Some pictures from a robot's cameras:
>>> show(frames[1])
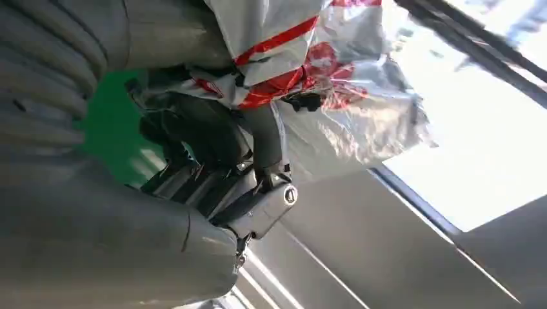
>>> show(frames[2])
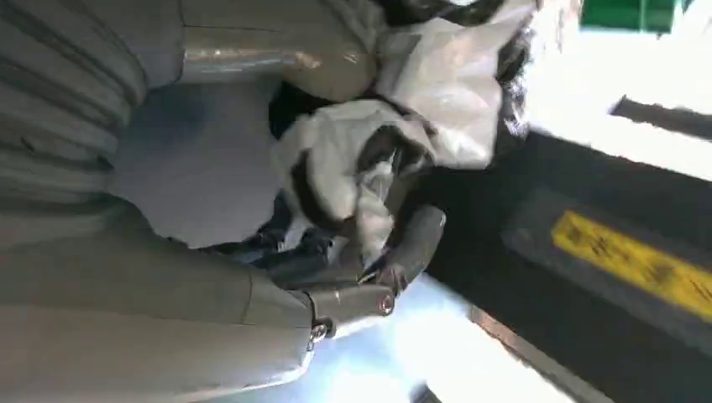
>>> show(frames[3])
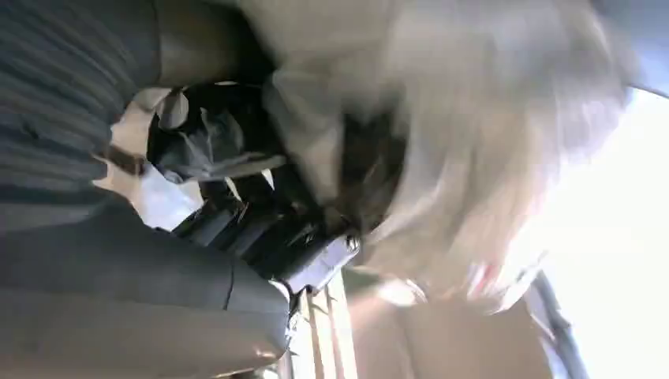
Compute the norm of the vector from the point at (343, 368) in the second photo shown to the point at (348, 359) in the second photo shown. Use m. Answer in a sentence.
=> The distance separating the point at (343, 368) in the second photo shown and the point at (348, 359) in the second photo shown is roughly 0.01 m.
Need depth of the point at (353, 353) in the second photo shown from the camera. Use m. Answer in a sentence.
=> In camera coordinates, the point at (353, 353) in the second photo shown has a depth of 0.39 m.
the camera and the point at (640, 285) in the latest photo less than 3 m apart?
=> yes
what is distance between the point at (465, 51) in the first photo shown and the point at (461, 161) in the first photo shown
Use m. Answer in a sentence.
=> Taking depth into account, the point at (465, 51) in the first photo shown and the point at (461, 161) in the first photo shown are 0.77 m apart.
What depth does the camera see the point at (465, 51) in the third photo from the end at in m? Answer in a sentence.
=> The z-distance from the camera to the point at (465, 51) in the third photo from the end is 1.88 m.
